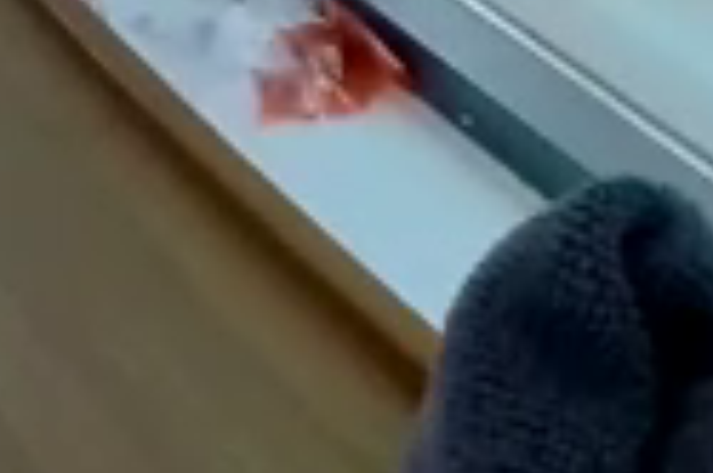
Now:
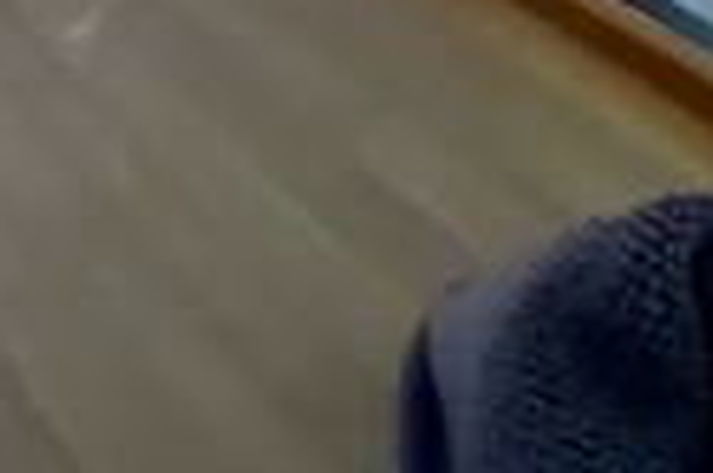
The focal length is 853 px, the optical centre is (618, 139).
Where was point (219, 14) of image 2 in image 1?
out of view
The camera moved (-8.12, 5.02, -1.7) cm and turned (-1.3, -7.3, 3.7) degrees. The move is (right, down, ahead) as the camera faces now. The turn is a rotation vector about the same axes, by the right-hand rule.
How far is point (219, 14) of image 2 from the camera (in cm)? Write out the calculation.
Match in image 1: out of view, so can't triangulate
Estimated depth ~ 26.4 cm
